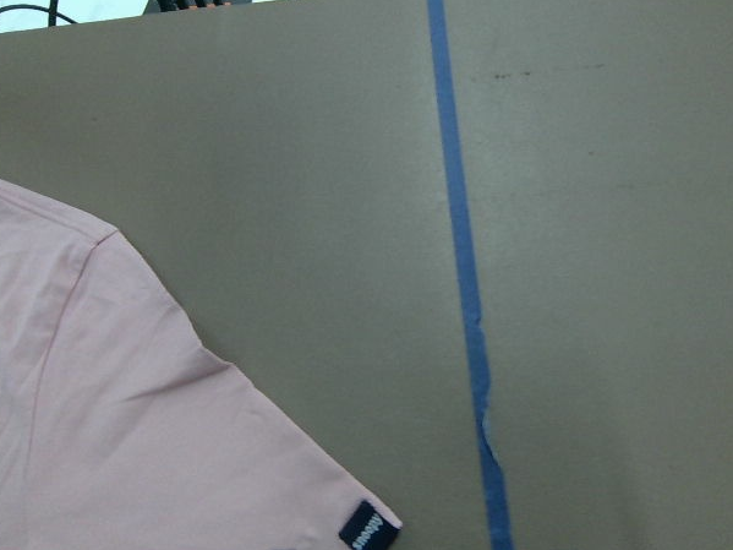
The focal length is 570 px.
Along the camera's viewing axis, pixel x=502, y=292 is 28.6 cm out.
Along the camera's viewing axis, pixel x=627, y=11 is 33.6 cm out.
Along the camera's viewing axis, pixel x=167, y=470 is 27.3 cm out.
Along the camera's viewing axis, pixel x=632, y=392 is 26.4 cm out.
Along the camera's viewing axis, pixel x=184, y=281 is 30.5 cm out.
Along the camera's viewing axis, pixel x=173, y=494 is 26.9 cm out.
